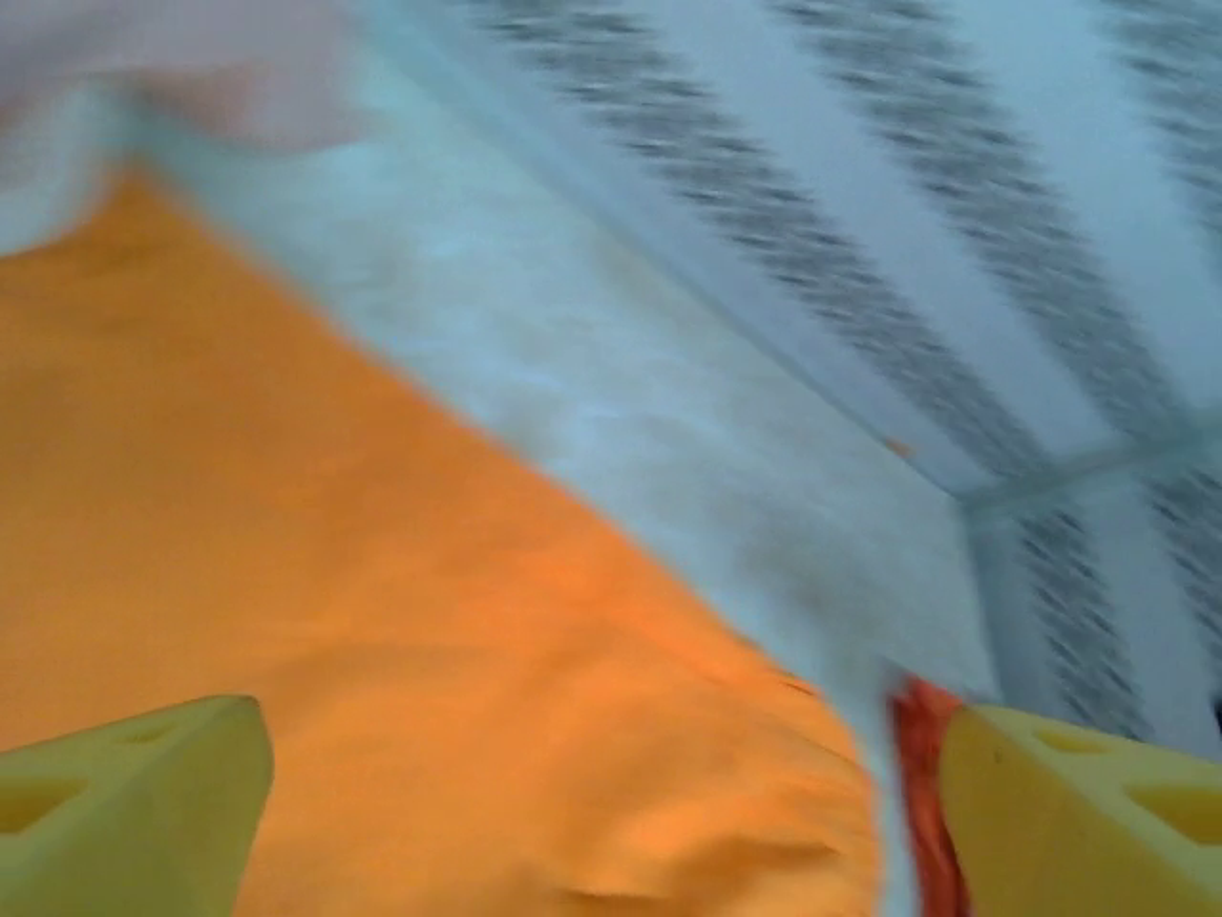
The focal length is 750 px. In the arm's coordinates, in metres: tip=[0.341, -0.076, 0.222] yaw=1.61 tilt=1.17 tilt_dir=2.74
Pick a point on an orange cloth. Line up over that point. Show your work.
Orange cloth: at (520, 726)
Spot straight below the gripper: (114, 825)
Gap right in the image ≈ 0.147 m
Gap up in the image ≈ 0.049 m
Image right, in the arm's axes = (cos(yaw), sin(yaw)) = (cos(1.61), sin(1.61)) = (-0.039, 0.999)
Image up, in the arm's axes = (-sin(yaw), cos(yaw)) = (-0.999, -0.039)
Move = gap right × image right + gap up × image up = 0.147 × (-0.039, 0.999) + 0.049 × (-0.999, -0.039) = (-0.055, 0.145) m
Target = tip + move = (0.341, -0.076) + (-0.055, 0.145) = (0.286, 0.069) m
Distance to move = √((-0.055)² + 0.145²) = 0.155 m
Lined up to begin with (within 0.02 m)? 0.155 ≥ 0.02, so no
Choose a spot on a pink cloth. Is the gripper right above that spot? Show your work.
Pink cloth: at (249, 67)
Spot straight below the gripper: (114, 825)
Gap right in the image ≈ -0.040 m, after correcting for the viewing angle (in raw pixels, the point is right of the landing spot)
Gap up in the image ≈ 0.341 m
Image right, in the arm's axes = (cos(yaw), sin(yaw)) = (cos(1.61), sin(1.61)) = (-0.039, 0.999)
Image up, in the arm's axes = (-sin(yaw), cos(yaw)) = (-0.999, -0.039)
Move = gap right × image right + gap up × image up = -0.040 × (-0.039, 0.999) + 0.341 × (-0.999, -0.039) = (-0.339, -0.053) m
Target = tip + move = (0.341, -0.076) + (-0.339, -0.053) = (0.002, -0.129) m
Distance to move = √((-0.339)² + (-0.053)²) = 0.343 m
Lined up (within 0.02 m)? 0.343 ≥ 0.02, so no
